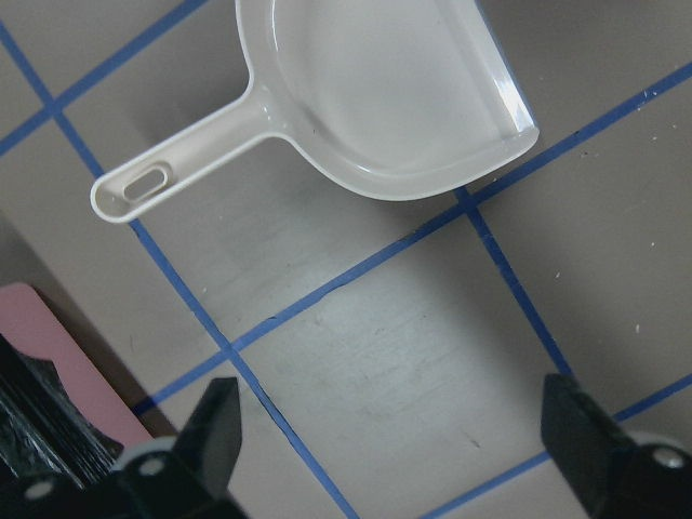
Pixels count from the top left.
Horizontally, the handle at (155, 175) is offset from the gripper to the left.
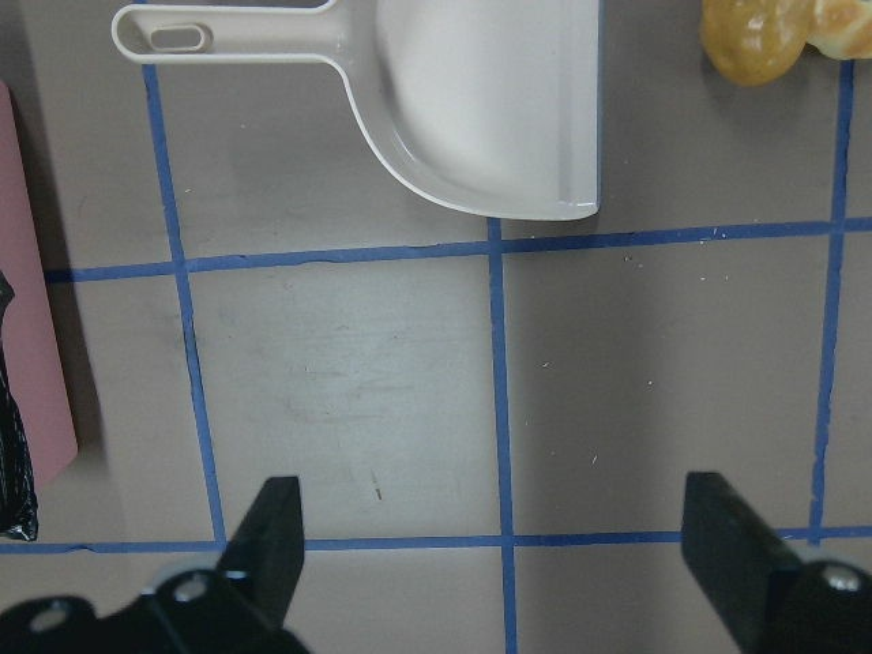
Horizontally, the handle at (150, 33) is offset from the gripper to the left.
